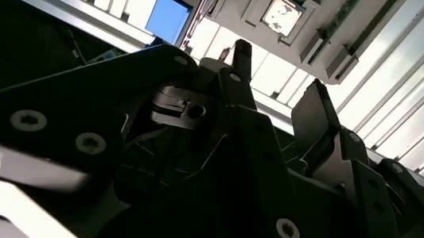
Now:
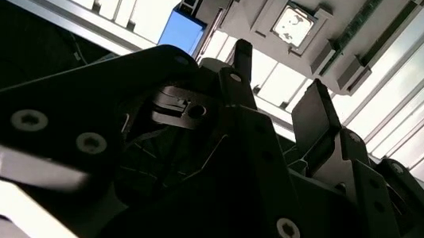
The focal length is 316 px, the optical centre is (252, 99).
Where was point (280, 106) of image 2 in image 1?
[271, 96]
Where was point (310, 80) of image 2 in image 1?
[301, 72]
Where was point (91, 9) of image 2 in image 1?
[86, 0]
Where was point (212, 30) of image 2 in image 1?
[197, 12]
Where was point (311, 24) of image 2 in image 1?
[299, 13]
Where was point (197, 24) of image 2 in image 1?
[183, 6]
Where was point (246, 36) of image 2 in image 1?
[236, 26]
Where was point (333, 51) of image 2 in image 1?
[321, 40]
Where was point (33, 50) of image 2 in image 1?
[32, 47]
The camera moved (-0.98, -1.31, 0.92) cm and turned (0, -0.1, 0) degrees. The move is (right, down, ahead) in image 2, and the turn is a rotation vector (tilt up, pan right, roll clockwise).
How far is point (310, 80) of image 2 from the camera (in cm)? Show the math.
In image 1: (301, 72)
Lens distortion: small
Without the rotation = (301, 72) rotated by (0, 0.1, 0) degrees = (302, 72)
Disparity in x = 302 − 310 = -8 px, too small to triangulate
Estimated depth ≈ 37.0 cm
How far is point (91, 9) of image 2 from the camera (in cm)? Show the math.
In image 1: (86, 0)
Lens distortion: small
Without the rotation = (86, 0) rotated by (0, 0.1, 0) degrees = (87, 0)
Disparity in y = 0 − 9 = -9 px, too small to triangulate
Estimated depth ≈ 34.2 cm
